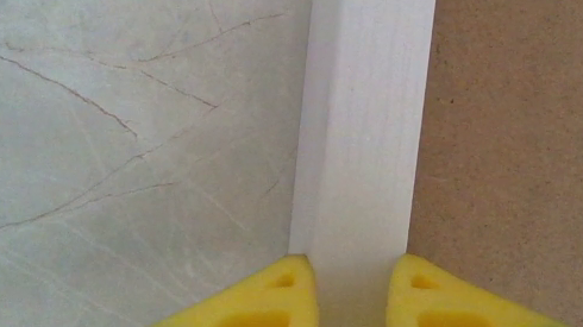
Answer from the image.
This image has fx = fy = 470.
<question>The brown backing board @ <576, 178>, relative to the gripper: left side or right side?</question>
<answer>Right.</answer>
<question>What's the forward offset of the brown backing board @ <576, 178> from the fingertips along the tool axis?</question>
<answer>Around 40 millimetres.</answer>
